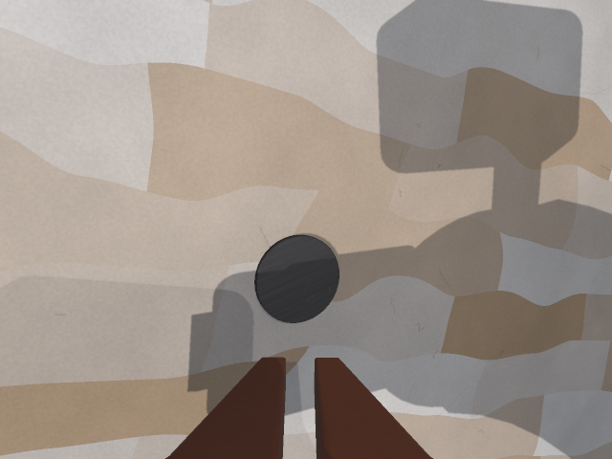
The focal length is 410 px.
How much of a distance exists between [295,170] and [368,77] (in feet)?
0.108

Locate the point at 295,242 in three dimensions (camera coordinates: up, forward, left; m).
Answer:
(-0.003, 0.110, 0.003)

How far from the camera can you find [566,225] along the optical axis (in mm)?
155

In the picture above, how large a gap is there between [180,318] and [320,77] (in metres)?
0.071

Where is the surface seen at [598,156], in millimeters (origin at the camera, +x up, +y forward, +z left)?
(28, 156, -110)

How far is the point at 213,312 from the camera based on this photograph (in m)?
0.106

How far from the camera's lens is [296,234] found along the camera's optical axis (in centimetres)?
11.2

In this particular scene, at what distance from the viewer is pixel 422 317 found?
13.4 centimetres

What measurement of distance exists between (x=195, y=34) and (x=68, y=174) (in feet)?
0.138

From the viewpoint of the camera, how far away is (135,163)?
0.307 ft

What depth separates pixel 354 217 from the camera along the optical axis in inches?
4.66

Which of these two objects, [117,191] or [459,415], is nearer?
[117,191]

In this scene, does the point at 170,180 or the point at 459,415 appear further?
the point at 459,415

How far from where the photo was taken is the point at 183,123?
9.6cm

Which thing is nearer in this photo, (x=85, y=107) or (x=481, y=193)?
(x=85, y=107)

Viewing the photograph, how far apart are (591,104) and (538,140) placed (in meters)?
0.029

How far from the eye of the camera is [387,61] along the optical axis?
115mm
